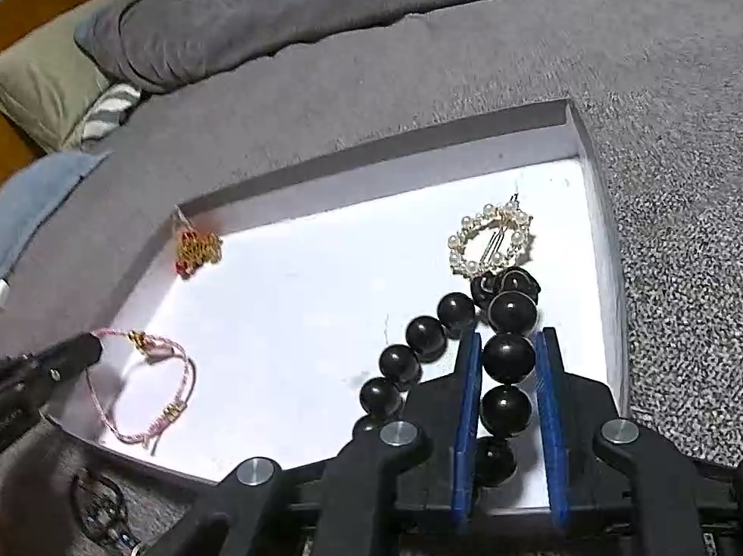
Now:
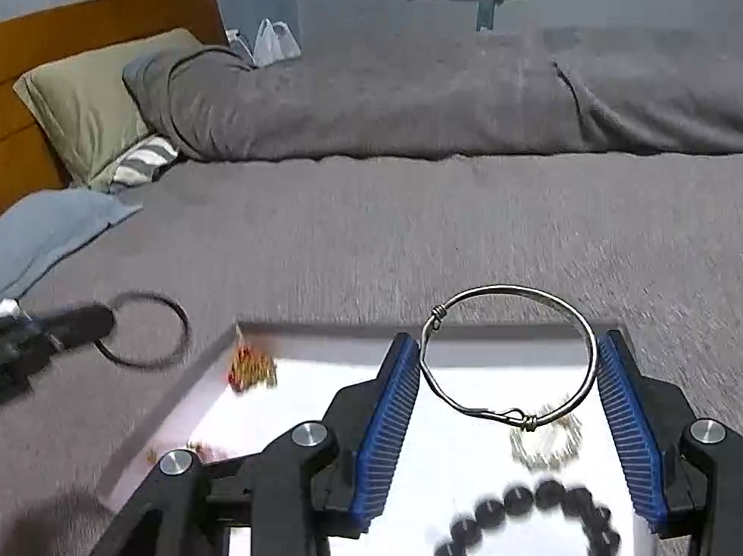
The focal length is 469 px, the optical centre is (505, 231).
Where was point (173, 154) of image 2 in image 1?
[136, 95]
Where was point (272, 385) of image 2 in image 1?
[217, 261]
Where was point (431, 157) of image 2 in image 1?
[383, 22]
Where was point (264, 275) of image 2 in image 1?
[218, 165]
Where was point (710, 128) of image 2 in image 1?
out of view
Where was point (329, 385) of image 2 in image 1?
[274, 245]
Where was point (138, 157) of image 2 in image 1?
[103, 108]
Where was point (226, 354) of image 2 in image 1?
[172, 242]
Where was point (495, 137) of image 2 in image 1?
out of view
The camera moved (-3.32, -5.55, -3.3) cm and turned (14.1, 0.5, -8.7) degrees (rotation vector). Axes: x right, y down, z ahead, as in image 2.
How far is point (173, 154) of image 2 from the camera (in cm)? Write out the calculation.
Match in image 1: (136, 95)
Lens distortion: too large to triangulate
Depth by eye ≈ 89.3 cm
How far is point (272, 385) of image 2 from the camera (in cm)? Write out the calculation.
Match in image 1: (217, 261)
Lens distortion: too large to triangulate
Depth by eye ≈ 29.6 cm
